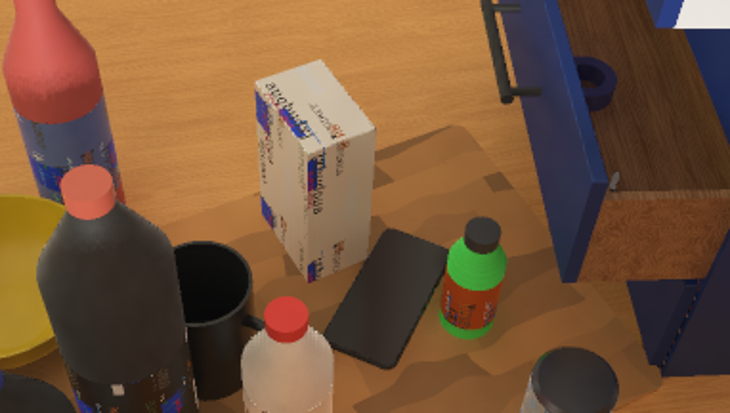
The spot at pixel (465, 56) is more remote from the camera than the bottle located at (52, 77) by 33.9 centimetres.
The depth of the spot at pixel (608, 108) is 94.9 centimetres.
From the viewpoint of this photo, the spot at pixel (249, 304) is 83.3 centimetres away.
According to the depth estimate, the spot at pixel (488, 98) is 115.3 centimetres from the camera.
